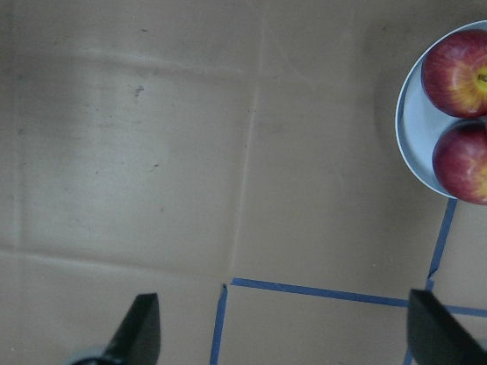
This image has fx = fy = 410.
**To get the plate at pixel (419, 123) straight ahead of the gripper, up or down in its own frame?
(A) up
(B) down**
(A) up

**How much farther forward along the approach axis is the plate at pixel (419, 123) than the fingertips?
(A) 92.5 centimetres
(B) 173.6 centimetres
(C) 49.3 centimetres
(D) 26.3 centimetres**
(D) 26.3 centimetres

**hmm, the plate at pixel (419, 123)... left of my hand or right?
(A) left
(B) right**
(B) right

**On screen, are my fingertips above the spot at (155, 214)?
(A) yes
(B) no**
(B) no

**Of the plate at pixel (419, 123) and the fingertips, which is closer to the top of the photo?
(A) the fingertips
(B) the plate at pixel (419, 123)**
(B) the plate at pixel (419, 123)

